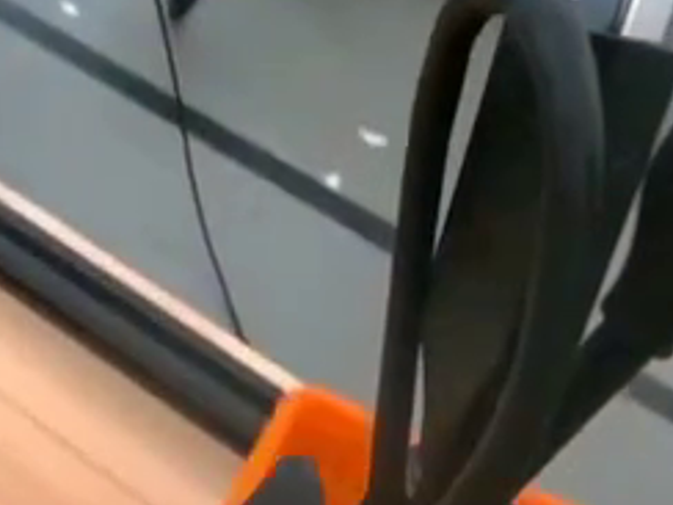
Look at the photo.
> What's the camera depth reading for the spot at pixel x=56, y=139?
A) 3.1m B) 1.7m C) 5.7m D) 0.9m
B
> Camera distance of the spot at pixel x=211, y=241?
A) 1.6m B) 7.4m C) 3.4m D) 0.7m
A
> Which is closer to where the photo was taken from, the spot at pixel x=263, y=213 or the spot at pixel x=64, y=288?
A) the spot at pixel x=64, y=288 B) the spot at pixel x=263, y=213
A
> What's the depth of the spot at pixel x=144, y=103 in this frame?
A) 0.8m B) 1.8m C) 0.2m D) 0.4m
B
